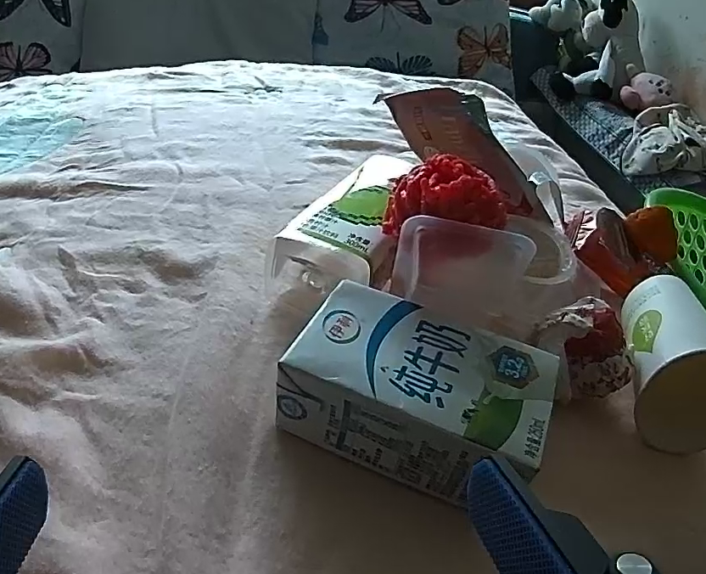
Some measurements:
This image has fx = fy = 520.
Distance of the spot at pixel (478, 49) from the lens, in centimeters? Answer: 128.0 cm.
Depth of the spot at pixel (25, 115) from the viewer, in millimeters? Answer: 485 mm.
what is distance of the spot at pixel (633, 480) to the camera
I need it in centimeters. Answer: 22.2 cm.
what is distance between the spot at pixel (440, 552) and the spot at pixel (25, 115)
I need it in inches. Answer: 23.0 in.
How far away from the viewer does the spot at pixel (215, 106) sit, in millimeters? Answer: 519 mm.
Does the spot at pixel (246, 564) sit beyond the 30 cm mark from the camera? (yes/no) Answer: No.
